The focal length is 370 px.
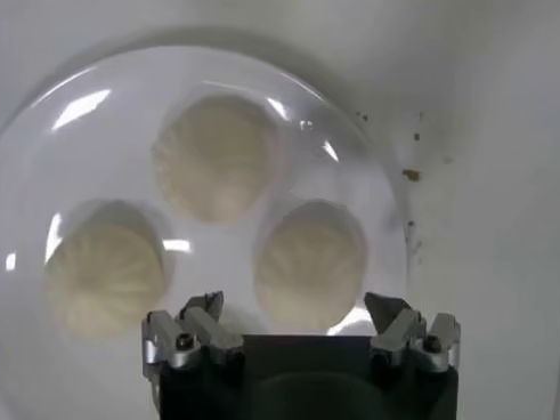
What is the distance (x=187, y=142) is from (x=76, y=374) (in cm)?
19.5

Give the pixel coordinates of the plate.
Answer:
(24, 148)

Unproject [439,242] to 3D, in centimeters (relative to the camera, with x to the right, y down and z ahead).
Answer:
(12.7, 2.6, 29.6)

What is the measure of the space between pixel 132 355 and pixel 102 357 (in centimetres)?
2.3

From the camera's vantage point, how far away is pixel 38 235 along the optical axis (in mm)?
264

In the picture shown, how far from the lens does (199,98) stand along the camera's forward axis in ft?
0.85

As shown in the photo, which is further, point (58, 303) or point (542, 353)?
point (542, 353)

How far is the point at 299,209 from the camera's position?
27.9cm

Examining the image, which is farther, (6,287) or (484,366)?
(484,366)

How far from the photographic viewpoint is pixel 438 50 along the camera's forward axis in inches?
11.07

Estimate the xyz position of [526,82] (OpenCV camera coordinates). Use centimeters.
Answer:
(19.1, -9.8, 28.8)

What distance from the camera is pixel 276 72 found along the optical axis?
0.26 metres

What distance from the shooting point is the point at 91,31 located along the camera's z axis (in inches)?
10.32

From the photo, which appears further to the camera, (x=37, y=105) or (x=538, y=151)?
(x=538, y=151)

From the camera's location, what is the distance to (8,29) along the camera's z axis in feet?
0.85

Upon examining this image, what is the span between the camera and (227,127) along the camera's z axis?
0.26m

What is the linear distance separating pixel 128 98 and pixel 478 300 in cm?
30.9

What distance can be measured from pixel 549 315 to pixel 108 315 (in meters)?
0.35
